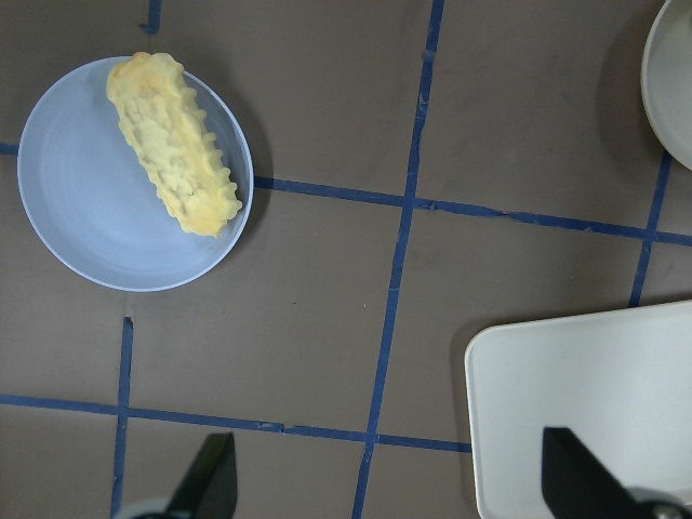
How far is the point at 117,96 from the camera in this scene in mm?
397

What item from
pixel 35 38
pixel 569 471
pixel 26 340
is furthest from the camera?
pixel 26 340

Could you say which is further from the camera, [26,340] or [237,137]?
[26,340]

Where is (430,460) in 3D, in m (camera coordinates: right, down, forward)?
(0.084, 0.203, 0.509)

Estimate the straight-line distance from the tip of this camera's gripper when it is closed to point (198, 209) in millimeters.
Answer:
307

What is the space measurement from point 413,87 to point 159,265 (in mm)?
281

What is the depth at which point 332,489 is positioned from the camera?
51.0 cm

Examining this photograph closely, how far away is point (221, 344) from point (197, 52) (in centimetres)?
26.6

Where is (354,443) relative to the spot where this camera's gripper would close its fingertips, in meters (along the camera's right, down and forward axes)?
(-0.006, 0.127, 0.343)

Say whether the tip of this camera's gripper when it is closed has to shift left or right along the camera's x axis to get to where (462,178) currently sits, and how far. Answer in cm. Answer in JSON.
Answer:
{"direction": "right", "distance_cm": 9.4}

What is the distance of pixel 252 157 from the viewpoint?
1.499ft

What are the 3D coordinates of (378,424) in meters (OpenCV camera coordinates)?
(0.031, 0.164, 0.501)

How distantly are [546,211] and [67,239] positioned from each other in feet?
1.434

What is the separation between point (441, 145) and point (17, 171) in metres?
0.368

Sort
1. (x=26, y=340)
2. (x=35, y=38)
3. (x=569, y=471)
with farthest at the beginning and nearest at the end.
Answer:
(x=26, y=340) > (x=35, y=38) > (x=569, y=471)

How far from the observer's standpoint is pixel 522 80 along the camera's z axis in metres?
0.455

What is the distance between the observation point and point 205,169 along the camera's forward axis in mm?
405

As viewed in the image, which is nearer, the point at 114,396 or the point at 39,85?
the point at 39,85

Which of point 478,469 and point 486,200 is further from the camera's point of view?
point 478,469

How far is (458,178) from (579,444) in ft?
1.176

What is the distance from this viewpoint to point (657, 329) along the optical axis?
19.49 inches

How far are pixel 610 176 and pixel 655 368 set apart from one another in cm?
19.9

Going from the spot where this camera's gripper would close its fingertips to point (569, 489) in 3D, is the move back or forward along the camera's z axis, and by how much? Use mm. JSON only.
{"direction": "back", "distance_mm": 33}

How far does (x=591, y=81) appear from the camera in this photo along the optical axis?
0.458 m

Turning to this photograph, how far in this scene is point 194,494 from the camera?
0.112 meters

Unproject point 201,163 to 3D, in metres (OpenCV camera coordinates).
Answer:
(-0.118, -0.077, 0.404)

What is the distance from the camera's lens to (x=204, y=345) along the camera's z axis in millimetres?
481
